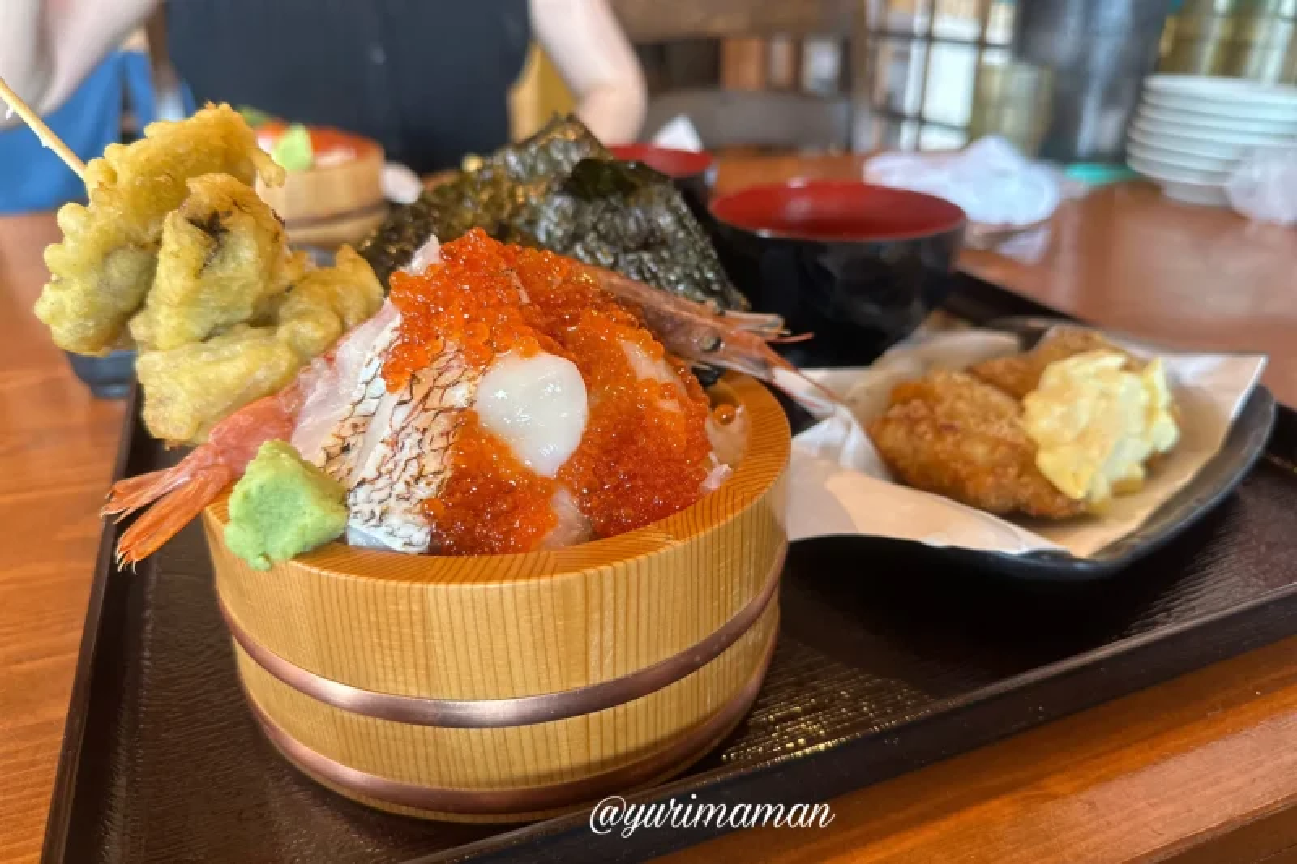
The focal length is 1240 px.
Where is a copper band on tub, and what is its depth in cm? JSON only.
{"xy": [509, 705], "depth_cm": 32.0}
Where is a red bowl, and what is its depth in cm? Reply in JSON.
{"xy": [840, 261], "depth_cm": 51.3}
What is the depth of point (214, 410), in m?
0.35
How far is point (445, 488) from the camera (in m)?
0.33
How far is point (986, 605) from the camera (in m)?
0.41
